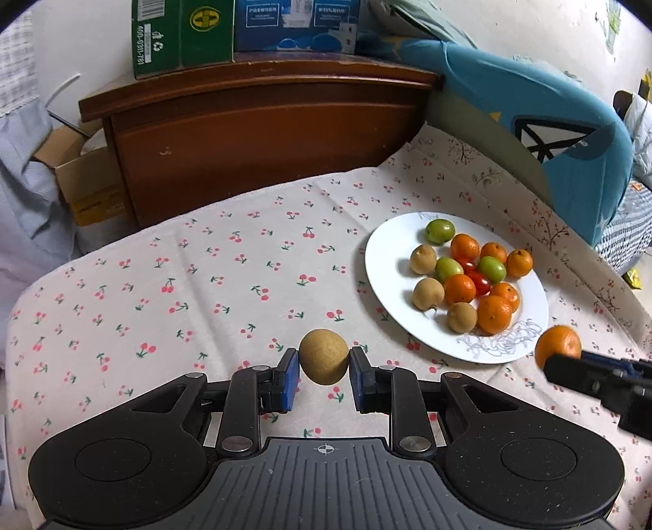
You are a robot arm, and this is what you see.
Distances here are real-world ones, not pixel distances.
Calculate the distance from point [119, 251] to point [200, 71]. Reply in plain English.
Just about 8.4 in.
What's the spatial distance between point [393, 101] and point [204, 283]? Reply in plain English.
14.2 in or so.
How do point [393, 101] and point [200, 71] compare, which is closer to the camera? Reply in plain English.
Point [200, 71] is in front.
Which one's further back, point [119, 251] or point [391, 73]? Reply in plain English.
Point [391, 73], I'd say.
what is distance between point [394, 272] and point [391, 73]
Reply in plain English.
It's about 11.0 in.
Estimate how far from the lens point [394, 272] is. Reply in plain English.
That's 11.2 in.
distance camera point [562, 159]
Reply in plain English.
I'd estimate 9.7 in.
